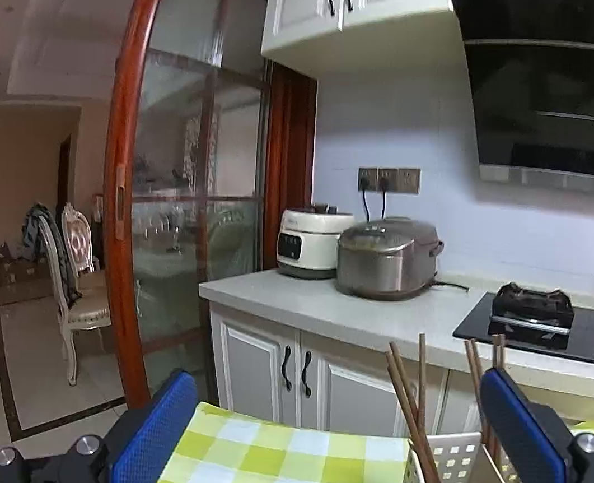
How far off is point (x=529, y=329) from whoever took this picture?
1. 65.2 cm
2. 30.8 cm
1
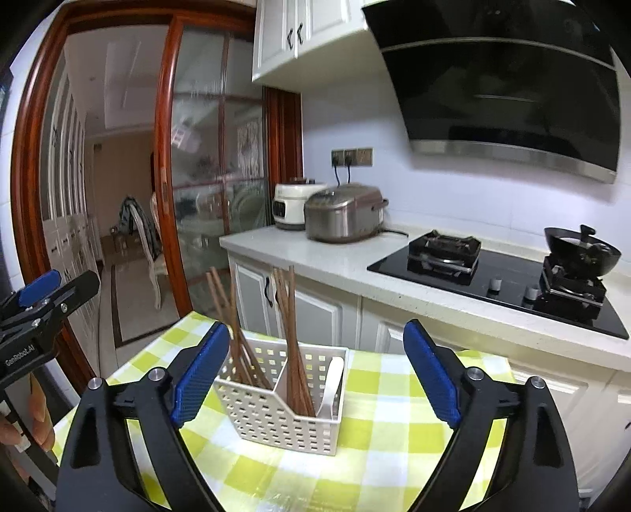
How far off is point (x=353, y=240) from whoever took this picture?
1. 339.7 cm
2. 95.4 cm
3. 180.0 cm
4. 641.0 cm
2
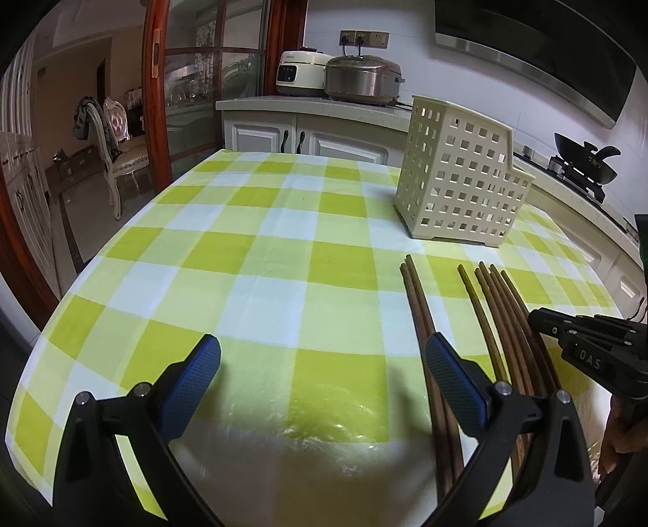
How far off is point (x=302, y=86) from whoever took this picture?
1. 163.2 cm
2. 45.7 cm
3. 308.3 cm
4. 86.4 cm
4
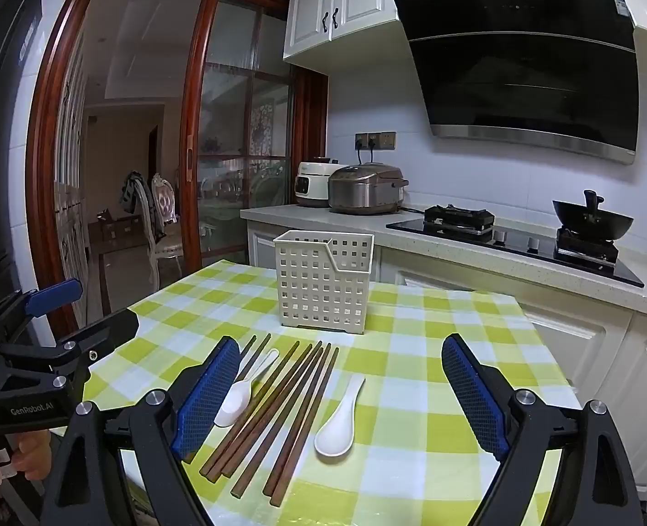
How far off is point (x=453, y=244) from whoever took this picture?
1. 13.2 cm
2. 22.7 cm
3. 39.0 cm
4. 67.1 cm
4
